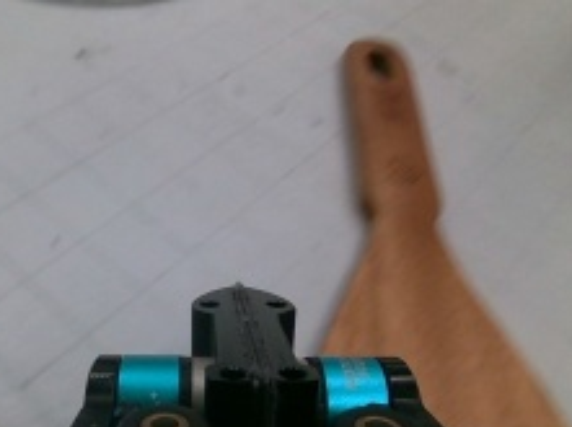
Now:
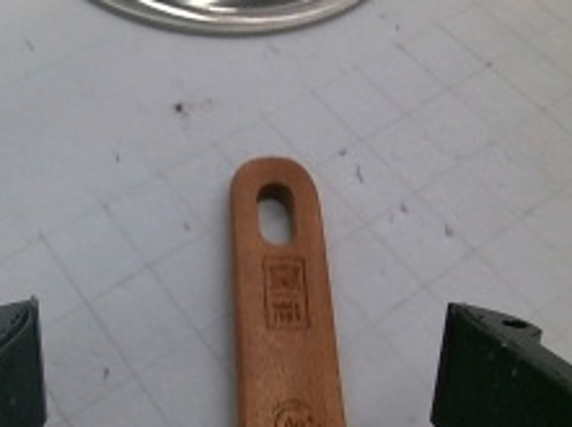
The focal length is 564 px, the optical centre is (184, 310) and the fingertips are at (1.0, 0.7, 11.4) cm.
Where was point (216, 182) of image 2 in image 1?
[123, 102]
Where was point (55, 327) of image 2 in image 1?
[4, 212]
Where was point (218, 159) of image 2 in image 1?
[122, 87]
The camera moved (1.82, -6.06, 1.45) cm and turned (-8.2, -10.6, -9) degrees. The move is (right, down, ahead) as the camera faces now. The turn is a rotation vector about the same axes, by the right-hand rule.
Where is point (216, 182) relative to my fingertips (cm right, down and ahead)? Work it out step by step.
In image 1: (123, 102)
Lens distortion: small
Corrected for the turn = (123, 102) rotated by (8.2, 10.6, 9) degrees = (269, 5)
Parallax in y = 5 − 182 = -177 px
Pixels from centre = 5 − 310 = -305 px
Depth = (focal length × move down − pixels from centre × move ahead) ÷ parallax = (564 × (-6.06) − (-305) × 1.45) ÷ (-177) = (-3417.84 − (-442.25)) ÷ (-177) = -2975.59 ÷ (-177) = 16.8 cm
Right of the camera = (x − centre x) × depth ÷ focal length = (216 − 184) × 16.8 ÷ 564 = 1.0 cm
Down from the camera = (y − centre y) × depth ÷ focal length = (182 − 310) × 16.8 ÷ 564 = -3.8 cm
From the fingertips = (right, down, depth) − fingertips = (1.0, -3.8, 16.8) − (1.0, 0.7, 11.4) = (0.0, -4.5, 5.4) cm
Between the fingers? no
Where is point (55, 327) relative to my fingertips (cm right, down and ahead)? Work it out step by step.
In image 1: (4, 212)
Lens distortion: small
Corrected for the turn = (4, 212) rotated by (8.2, 10.6, 9) degrees = (132, 113)
Parallax in y = 113 − 327 = -214 px
Pixels from centre = 113 − 310 = -197 px
Depth = (focal length × move down − pixels from centre × move ahead) ÷ parallax = (564 × (-6.06) − (-197) × 1.45) ÷ (-214) = (-3417.84 − (-285.65)) ÷ (-214) = -3132.19 ÷ (-214) = 14.6 cm
Right of the camera = (x − centre x) × depth ÷ focal length = (55 − 184) × 14.6 ÷ 564 = -3.3 cm
Down from the camera = (y − centre y) × depth ÷ focal length = (327 − 310) × 14.6 ÷ 564 = 0.4 cm
From the fingertips = (right, down, depth) − fingertips = (-3.3, 0.4, 14.6) − (1.0, 0.7, 11.4) = (-4.3, -0.3, 3.2) cm
Between the fingers? no
